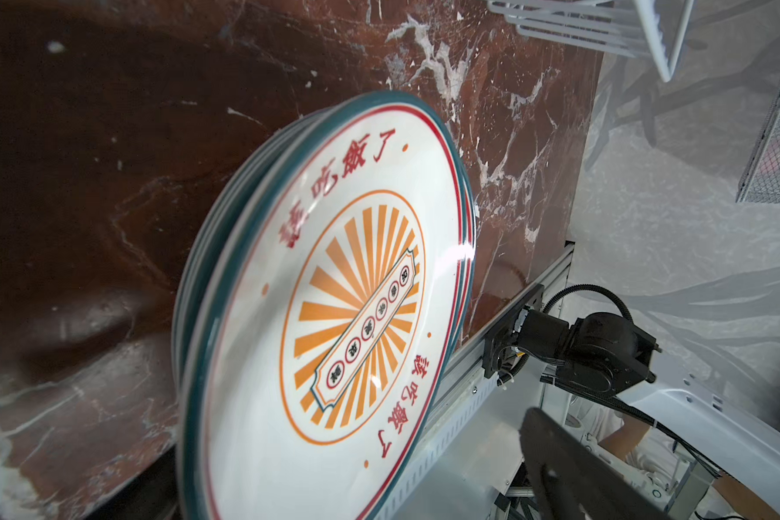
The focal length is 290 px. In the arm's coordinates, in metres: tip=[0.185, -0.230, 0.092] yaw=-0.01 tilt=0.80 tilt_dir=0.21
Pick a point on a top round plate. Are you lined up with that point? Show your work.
Top round plate: pixel (324, 337)
Spot straight below the gripper: (303, 367)
Error right in the image ≈ 0.013 m
Error up in the image ≈ 0.006 m
Image right, in the arm's axes = (cos(yaw), sin(yaw)) = (cos(-0.01), sin(-0.01)) = (1.000, -0.010)
Image up, in the arm's axes = (-sin(yaw), cos(yaw)) = (0.010, 1.000)
Move = error right * image right + error up * image up = 0.013 * (1.000, -0.010) + 0.006 * (0.010, 1.000) = (0.013, 0.006) m
New position = tip + move = (0.185, -0.230) + (0.013, 0.006) = (0.198, -0.224) m
Distance to move = sqrt(0.013^2 + 0.006^2) = 0.014 m
Lined up (within 0.02 m)? 0.014 < 0.02, so yes
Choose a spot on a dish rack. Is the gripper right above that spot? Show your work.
Dish rack: pixel (562, 20)
Spot straight below the gripper: (303, 367)
Error right in the image ≈ 0.175 m
Error up in the image ≈ 0.152 m
Image right, in the arm's axes = (cos(yaw), sin(yaw)) = (cos(-0.01), sin(-0.01)) = (1.000, -0.010)
Image up, in the arm's axes = (-sin(yaw), cos(yaw)) = (0.010, 1.000)
Move = error right * image right + error up * image up = 0.175 * (1.000, -0.010) + 0.152 * (0.010, 1.000) = (0.177, 0.150) m
New position = tip + move = (0.185, -0.230) + (0.177, 0.150) = (0.362, -0.080) m
Distance to move = sqrt(0.177^2 + 0.150^2) = 0.232 m
Lined up (within 0.02 m)? 0.232 >= 0.02, so no
